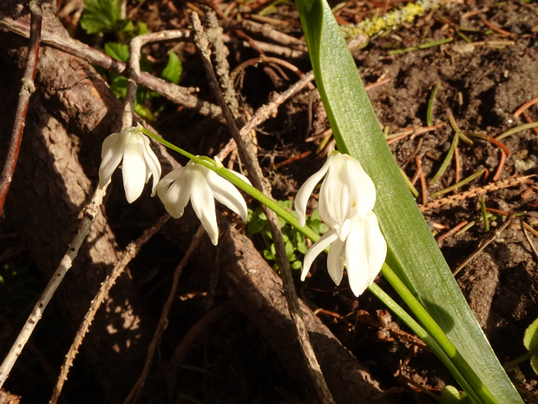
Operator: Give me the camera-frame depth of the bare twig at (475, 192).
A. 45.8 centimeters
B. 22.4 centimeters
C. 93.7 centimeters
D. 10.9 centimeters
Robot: B
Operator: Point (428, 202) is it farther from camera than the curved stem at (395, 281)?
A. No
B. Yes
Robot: B
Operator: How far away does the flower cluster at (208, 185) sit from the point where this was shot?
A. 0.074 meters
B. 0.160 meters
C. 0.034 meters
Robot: B
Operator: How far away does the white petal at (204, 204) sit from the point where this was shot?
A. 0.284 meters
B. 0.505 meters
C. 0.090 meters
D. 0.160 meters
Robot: D
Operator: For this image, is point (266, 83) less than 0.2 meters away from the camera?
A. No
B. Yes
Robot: A
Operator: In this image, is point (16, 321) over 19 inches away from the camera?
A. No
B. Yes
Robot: A
